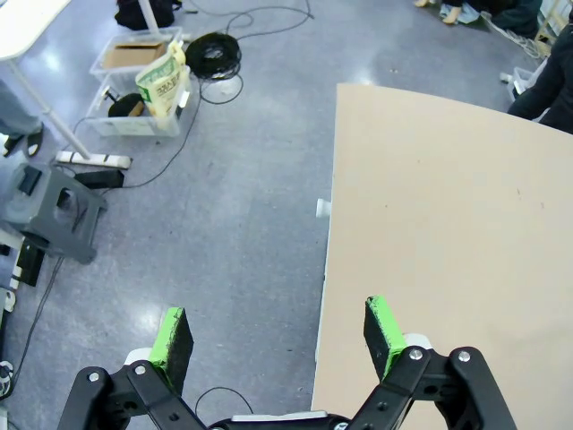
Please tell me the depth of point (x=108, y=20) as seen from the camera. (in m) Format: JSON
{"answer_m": 2.18}
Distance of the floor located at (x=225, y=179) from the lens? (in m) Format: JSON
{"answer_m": 1.56}
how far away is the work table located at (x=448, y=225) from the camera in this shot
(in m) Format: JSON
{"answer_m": 0.43}
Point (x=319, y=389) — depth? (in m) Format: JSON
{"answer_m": 0.36}
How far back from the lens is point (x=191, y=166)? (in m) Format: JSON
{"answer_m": 1.60}
